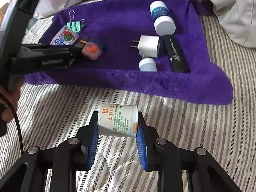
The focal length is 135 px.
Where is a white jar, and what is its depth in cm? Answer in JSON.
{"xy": [118, 123], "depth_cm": 10.0}
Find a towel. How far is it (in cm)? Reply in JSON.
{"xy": [126, 81], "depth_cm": 16.8}
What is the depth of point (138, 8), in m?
0.27
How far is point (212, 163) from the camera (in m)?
0.05
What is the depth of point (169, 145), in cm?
7.4
